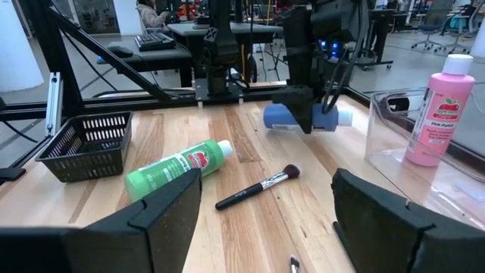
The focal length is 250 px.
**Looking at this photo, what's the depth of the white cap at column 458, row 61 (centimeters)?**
32.2 centimeters

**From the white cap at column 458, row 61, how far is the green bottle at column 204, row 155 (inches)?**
14.3 inches

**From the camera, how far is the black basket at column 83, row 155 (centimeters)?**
34.5 centimeters

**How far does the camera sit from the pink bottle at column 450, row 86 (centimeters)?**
32.8 centimeters

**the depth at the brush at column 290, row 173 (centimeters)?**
36.7 centimeters

